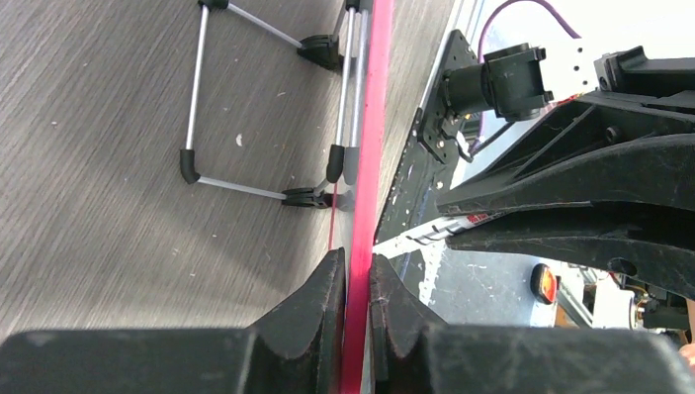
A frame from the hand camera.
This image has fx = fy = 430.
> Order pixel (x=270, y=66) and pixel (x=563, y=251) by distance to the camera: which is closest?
pixel (x=563, y=251)
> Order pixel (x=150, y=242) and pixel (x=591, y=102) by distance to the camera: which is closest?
pixel (x=591, y=102)
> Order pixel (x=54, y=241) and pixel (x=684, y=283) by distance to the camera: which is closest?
pixel (x=684, y=283)
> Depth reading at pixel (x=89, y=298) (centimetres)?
28.0
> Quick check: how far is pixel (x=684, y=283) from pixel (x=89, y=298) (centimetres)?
31.6
